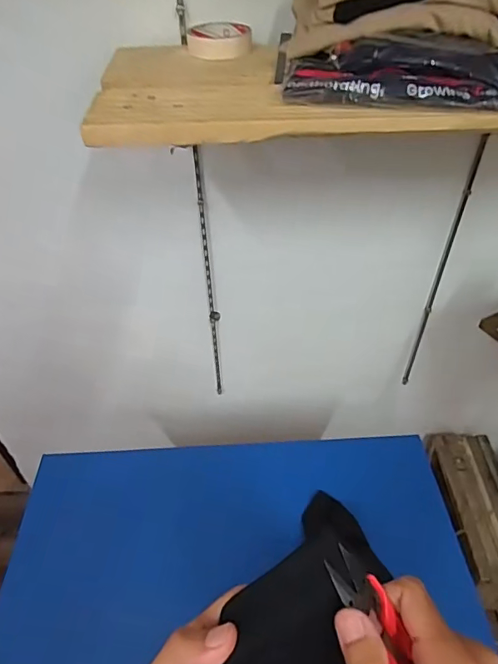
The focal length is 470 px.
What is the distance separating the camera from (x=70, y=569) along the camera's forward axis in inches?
29.42

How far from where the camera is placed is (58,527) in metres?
0.756

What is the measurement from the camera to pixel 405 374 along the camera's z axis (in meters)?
1.264

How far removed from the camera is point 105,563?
2.561 feet

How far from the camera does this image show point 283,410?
1.440 meters

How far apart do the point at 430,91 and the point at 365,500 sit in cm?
69.8

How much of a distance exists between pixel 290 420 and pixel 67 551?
0.822 m

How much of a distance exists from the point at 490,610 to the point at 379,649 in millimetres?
1379

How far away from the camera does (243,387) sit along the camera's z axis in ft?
4.542

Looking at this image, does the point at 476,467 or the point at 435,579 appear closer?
the point at 435,579

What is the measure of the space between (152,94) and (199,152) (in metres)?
0.289

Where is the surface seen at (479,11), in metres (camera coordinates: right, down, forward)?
(0.242, -0.337, 0.494)

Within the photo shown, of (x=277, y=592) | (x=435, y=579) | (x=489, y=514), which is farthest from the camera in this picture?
(x=489, y=514)

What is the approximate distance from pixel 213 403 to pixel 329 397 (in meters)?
0.344

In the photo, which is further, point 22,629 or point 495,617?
point 495,617

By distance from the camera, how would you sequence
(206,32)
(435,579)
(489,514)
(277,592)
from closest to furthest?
(277,592) → (206,32) → (435,579) → (489,514)

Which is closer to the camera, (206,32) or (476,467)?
(206,32)

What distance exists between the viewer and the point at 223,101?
522 mm

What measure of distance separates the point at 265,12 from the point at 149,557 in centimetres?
88.9

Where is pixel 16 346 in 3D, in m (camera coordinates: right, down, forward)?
(-0.587, 0.037, 1.187)

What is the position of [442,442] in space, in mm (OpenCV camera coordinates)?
(582, 332, 1414)

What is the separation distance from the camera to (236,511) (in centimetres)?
91.9

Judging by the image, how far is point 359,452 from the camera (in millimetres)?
935
